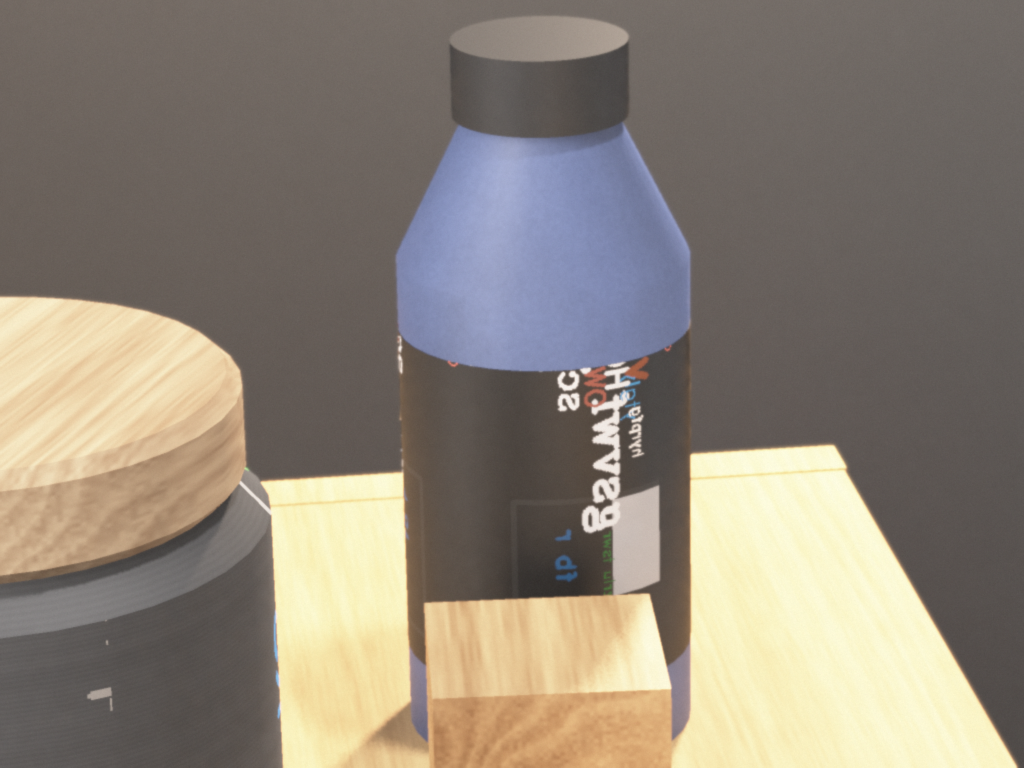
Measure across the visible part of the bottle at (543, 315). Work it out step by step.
Real size ≈ 9.9 cm
Opposite edges: (541, 16), (545, 597)
Size in pixels = √((545 − 541)² + (597 − 16)²) = 581 px
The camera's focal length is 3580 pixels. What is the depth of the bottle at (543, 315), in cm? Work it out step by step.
Distance = focal length × real size / size in pixels = 3580 × 9.9 / 581 = 61.0 cm
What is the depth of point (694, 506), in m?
0.730
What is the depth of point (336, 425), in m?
1.034
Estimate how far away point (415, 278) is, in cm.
59.9
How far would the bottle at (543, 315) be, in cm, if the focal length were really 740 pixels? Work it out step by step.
Distance = focal length × real size / size in pixels = 740 × 9.9 / 581 = 12.6 cm
